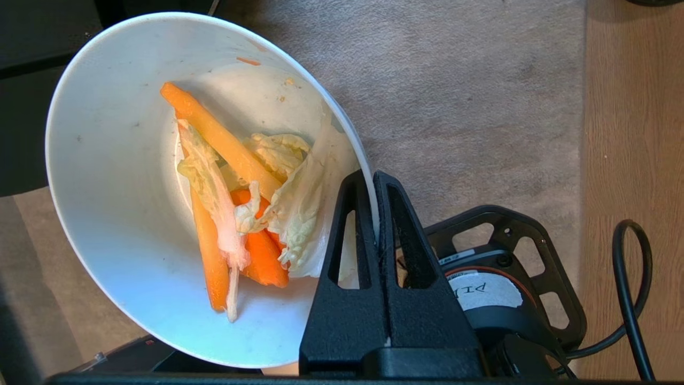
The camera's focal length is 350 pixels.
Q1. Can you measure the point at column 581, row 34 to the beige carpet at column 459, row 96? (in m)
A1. Best guess: 0.247 meters.

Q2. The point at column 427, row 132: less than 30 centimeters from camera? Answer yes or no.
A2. no

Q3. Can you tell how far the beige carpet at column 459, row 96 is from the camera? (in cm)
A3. It's about 72.2 centimeters away.

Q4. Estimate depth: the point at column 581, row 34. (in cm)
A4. That's 65.7 centimeters.

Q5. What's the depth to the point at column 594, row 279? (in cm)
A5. About 79.4 centimeters.

